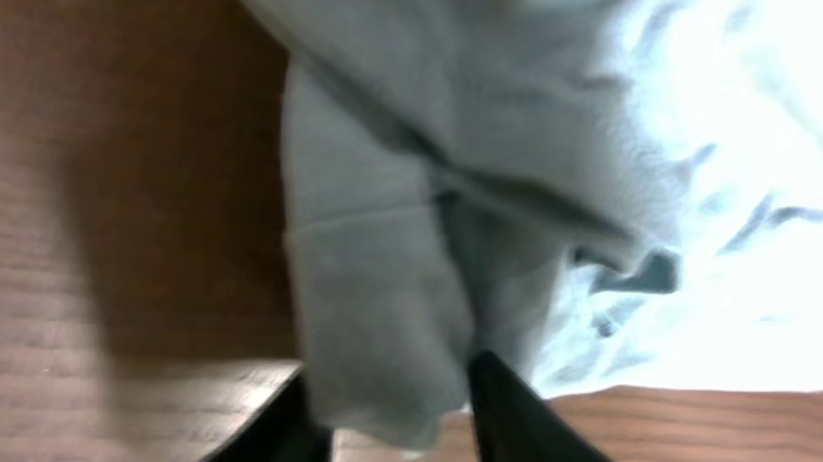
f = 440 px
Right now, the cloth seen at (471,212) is 3.9 cm from the gripper tips.
